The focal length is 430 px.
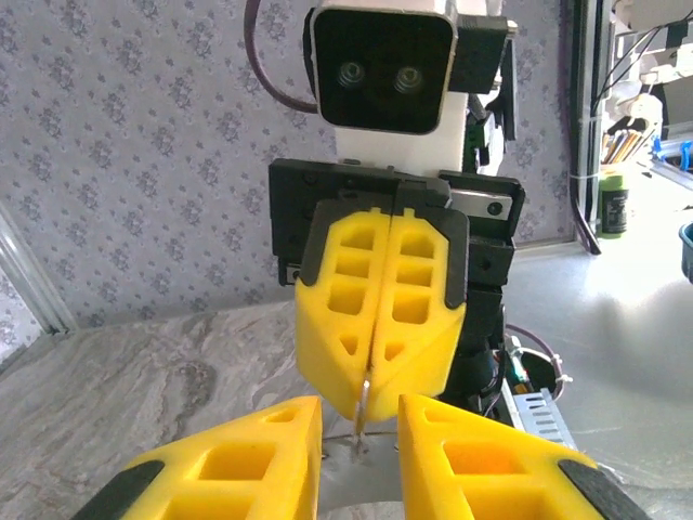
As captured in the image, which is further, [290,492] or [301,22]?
[301,22]

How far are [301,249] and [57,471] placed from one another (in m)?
0.523

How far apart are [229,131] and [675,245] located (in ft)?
2.390

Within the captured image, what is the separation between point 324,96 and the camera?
0.142 meters

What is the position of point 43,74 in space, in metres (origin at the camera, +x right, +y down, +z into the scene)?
(-0.485, -0.294, 0.661)

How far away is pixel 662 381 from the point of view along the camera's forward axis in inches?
17.44

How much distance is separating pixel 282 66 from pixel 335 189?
1.818 feet

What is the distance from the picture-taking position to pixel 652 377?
45.1 cm

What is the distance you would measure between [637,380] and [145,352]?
2.241 ft

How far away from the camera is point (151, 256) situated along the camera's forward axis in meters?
0.807

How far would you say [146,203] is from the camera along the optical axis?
2.482ft

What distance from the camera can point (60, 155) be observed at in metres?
0.722

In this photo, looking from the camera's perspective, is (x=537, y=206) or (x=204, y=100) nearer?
(x=204, y=100)

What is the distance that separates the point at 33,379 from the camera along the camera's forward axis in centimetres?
68.1

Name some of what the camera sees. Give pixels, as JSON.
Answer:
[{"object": "keyring", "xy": [362, 412]}]

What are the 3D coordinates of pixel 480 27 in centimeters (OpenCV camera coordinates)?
(3.8, -6.9, 12.5)

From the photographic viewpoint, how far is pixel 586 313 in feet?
1.836
